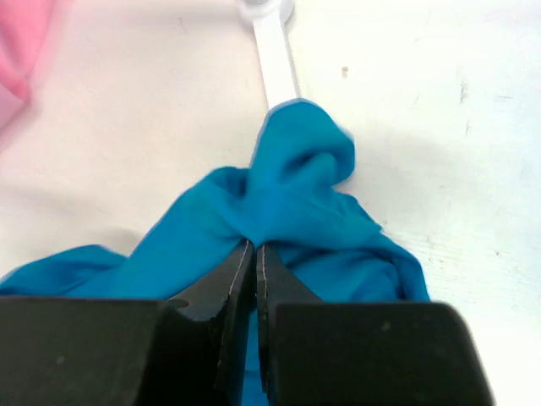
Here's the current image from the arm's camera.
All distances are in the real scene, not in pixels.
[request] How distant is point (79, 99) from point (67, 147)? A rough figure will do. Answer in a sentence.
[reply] A string stretched from point (67, 147) to point (79, 99) would measure 68 mm.
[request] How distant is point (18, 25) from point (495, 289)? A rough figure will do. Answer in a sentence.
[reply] A string stretched from point (495, 289) to point (18, 25) would measure 646 mm.
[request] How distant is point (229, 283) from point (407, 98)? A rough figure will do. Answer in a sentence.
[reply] A string stretched from point (407, 98) to point (229, 283) would measure 300 mm.
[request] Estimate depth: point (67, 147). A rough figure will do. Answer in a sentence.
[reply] In this image, the depth of point (67, 147) is roughly 408 mm.
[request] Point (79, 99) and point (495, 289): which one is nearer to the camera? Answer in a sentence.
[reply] When point (79, 99) and point (495, 289) are compared by distance to the camera, the closer is point (495, 289).
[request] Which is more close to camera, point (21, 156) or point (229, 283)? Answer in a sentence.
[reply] In the depth comparison of point (21, 156) and point (229, 283), the closer one is point (229, 283).
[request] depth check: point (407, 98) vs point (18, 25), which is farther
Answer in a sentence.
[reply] Measured from the camera, the farther of point (407, 98) and point (18, 25) is point (18, 25).
